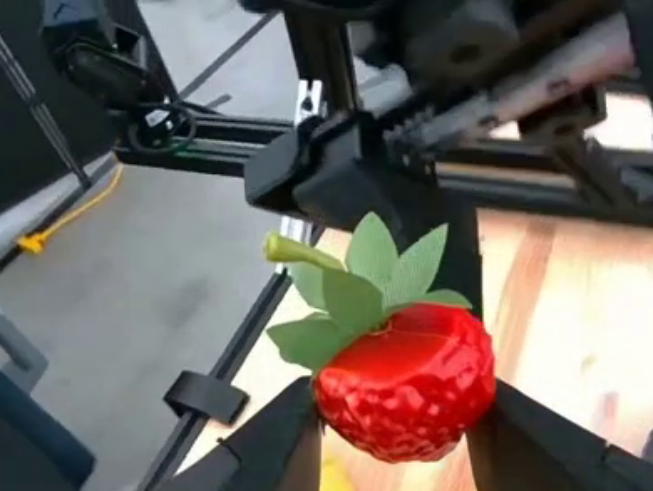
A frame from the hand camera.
Side to side, the width of the red strawberry at 402,387 is about 1.2 in.
The camera is separated from the red strawberry at 402,387 by 3.4 in.
